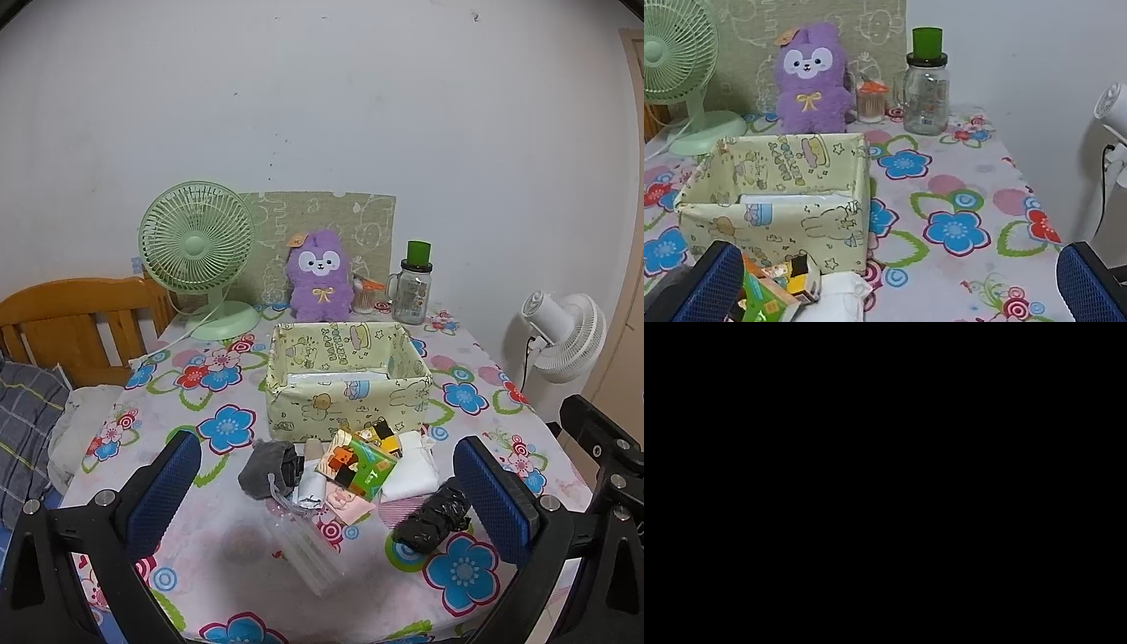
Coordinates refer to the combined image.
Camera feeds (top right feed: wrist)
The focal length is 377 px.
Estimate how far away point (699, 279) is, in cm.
8.3
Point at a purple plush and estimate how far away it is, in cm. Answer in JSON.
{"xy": [812, 79], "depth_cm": 65.4}
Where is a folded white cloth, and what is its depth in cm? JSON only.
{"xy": [827, 314], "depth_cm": 30.7}
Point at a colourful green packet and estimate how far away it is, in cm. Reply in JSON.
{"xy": [764, 308], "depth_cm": 28.4}
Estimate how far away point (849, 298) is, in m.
0.326
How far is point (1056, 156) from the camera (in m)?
0.887
